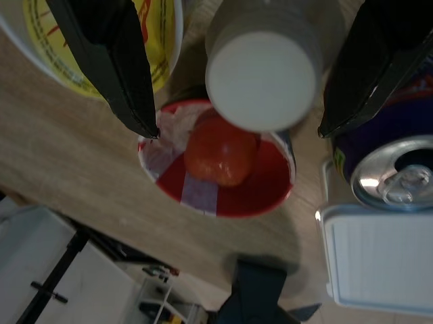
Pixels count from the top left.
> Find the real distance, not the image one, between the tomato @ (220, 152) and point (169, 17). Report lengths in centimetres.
12.8 centimeters.
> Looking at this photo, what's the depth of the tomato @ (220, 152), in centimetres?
23.7 centimeters.
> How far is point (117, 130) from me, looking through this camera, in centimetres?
32.3 centimeters.
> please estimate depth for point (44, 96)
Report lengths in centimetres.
31.3 centimeters.
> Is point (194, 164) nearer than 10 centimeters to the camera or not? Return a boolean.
False
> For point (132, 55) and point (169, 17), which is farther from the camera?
Point (169, 17).
